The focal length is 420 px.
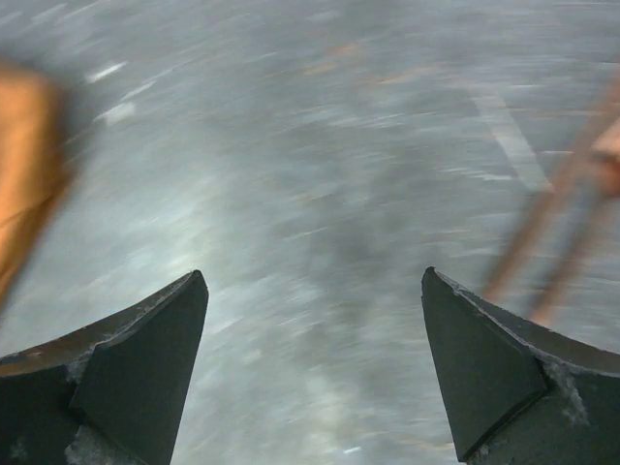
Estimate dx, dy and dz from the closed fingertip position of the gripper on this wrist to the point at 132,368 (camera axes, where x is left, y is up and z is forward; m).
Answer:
(0.038, -0.011, -0.064)

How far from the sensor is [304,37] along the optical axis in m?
0.227

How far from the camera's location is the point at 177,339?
112mm

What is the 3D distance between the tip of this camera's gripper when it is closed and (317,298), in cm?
9.0

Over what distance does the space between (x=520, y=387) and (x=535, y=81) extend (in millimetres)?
200

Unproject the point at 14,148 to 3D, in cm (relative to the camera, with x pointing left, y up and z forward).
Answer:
(15.1, 4.3, 21.5)

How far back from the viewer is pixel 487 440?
87 millimetres

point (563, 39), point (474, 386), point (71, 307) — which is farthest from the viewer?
point (71, 307)

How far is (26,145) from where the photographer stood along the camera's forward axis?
0.706 feet

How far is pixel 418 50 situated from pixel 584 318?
0.172 m

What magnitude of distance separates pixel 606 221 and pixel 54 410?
10.08 inches

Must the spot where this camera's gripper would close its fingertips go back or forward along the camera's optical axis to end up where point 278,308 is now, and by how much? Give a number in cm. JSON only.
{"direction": "forward", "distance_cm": 9.0}

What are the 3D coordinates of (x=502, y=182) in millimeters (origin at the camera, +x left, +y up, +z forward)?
(-104, 27, 224)

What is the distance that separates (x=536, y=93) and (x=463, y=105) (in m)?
0.039

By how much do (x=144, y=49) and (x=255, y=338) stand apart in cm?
17.4

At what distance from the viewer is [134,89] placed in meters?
0.237

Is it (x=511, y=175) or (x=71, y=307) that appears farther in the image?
(x=71, y=307)

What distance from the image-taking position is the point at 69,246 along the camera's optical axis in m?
0.247

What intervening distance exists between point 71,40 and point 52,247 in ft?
0.391

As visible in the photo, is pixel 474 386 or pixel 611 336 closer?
pixel 474 386

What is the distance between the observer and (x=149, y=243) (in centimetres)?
24.3

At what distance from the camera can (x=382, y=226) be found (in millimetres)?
231

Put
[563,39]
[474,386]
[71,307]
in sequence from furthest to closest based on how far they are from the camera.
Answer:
[71,307] → [563,39] → [474,386]

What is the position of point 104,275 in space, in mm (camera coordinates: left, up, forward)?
(120, -25, 246)

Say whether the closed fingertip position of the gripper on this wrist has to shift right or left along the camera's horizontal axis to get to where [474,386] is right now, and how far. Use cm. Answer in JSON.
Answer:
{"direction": "right", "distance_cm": 3.6}

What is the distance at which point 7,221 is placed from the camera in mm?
224
